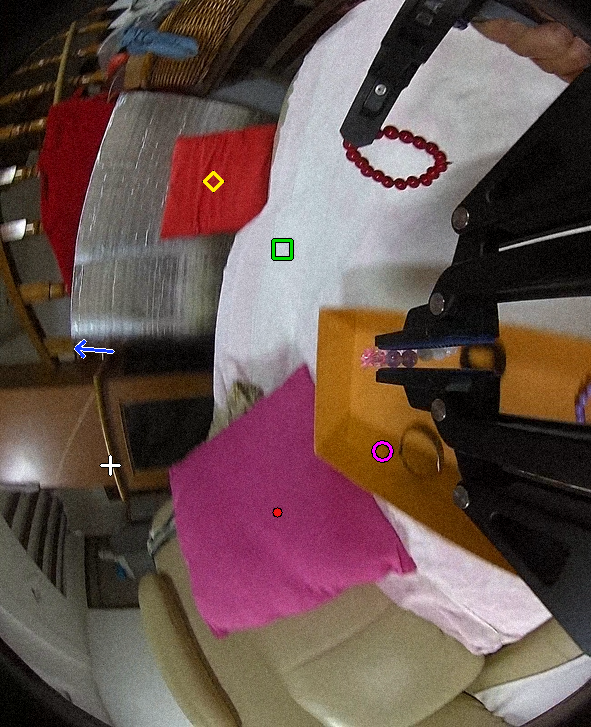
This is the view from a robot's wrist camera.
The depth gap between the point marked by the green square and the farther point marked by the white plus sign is 185 mm.
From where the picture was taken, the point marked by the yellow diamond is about 711 mm away.
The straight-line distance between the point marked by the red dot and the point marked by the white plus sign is 756 mm.
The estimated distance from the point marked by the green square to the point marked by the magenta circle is 424 mm.
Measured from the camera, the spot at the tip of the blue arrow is 741 mm away.
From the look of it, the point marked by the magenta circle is 351 mm from the camera.
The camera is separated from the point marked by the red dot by 340 mm.
